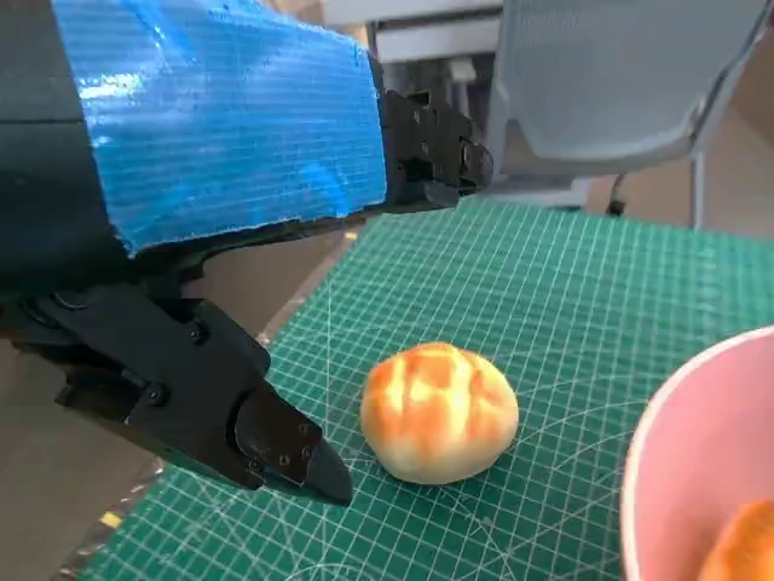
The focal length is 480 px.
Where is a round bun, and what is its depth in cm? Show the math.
Position in the image: (438, 413)
Endpoints: (369, 447), (506, 378)
Apparent span = √((506 − 369)² + (447 − 378)²) = 153 px
Real span ≈ 7.4 cm
Distance from the camera = focal length × real span ÷ apparent span = 480 × 7.4 ÷ 153 = 23.2 cm
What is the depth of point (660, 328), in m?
0.286
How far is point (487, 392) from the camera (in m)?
0.222
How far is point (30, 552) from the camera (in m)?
0.235
